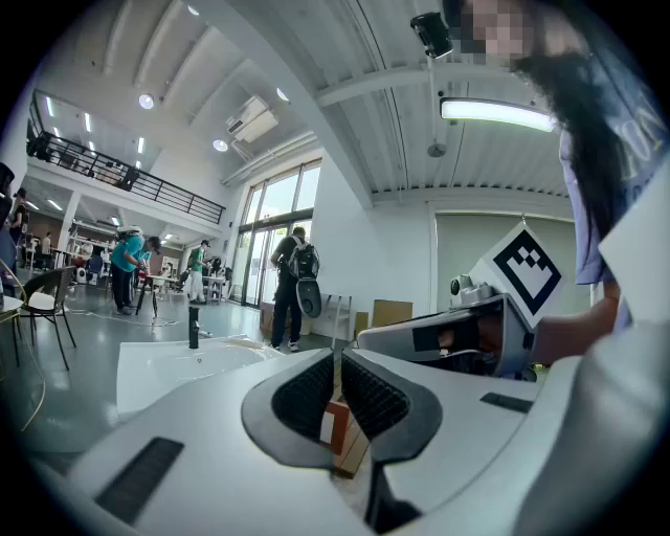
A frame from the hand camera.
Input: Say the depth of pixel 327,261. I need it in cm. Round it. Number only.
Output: 290
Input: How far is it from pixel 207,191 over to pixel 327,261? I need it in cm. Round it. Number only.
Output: 549
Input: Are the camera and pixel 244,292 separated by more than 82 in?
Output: yes
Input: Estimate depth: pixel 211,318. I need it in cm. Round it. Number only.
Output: 241
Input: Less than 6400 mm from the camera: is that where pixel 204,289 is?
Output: yes
